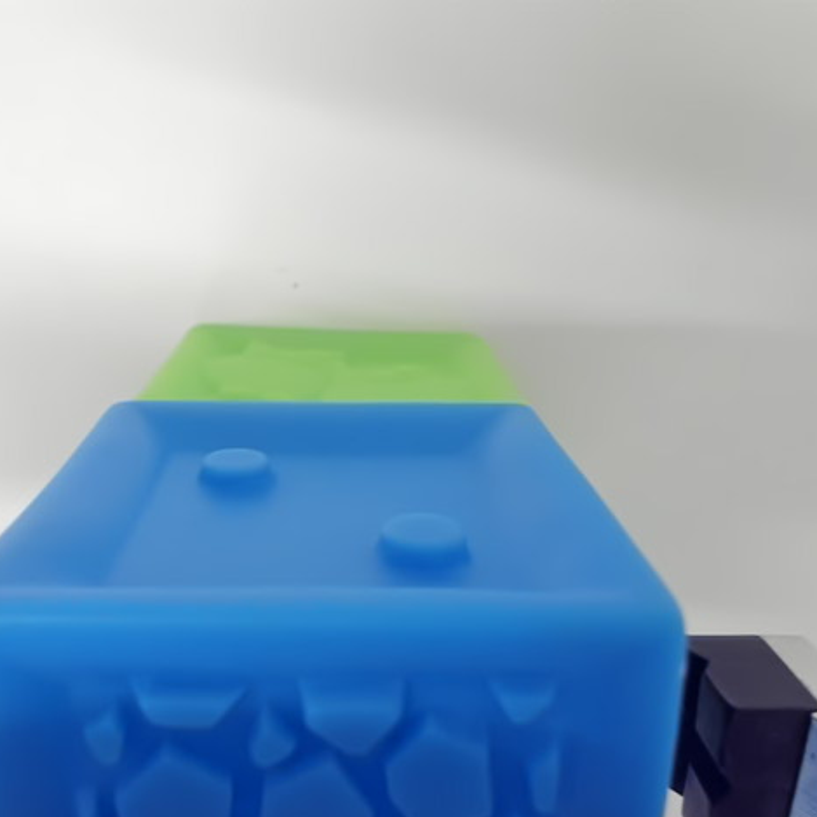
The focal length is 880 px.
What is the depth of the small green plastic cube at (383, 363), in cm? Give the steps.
Physical span ~ 5.5 cm
Opposite edges: (168, 362), (499, 365)
Span in the image = sqrt((499 - 168)**2 + (365 - 362)**2) = 331 px
Distance from the camera = focal length * physical span / span in the image = 880 * 5.5 / 331 = 14.6 cm
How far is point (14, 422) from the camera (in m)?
0.17
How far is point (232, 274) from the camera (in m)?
0.16
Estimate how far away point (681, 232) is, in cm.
15.8
